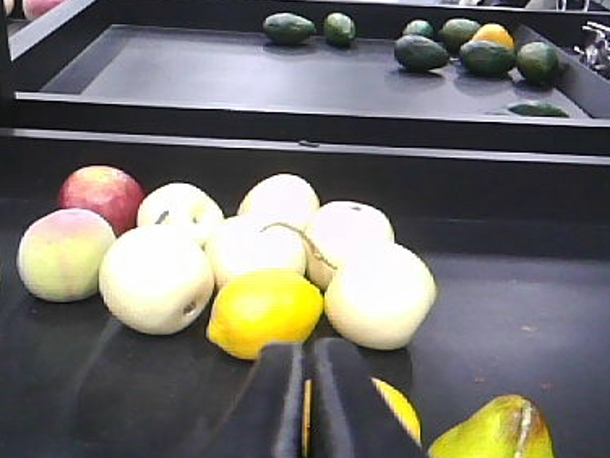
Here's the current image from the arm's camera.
Of pixel (x=536, y=77) and pixel (x=0, y=427), the more remote from the camera is pixel (x=536, y=77).
The distance from the camera to pixel (x=94, y=8) comes out to 1.41 m.
The camera depth at pixel (x=484, y=369) is 0.61 m.
Along the camera's viewing axis, pixel (x=213, y=98) is 1.16 m out.
The picture puts pixel (x=143, y=151) at a depth of 0.81 m.
The picture puts pixel (x=463, y=59) at a depth of 1.37 m.
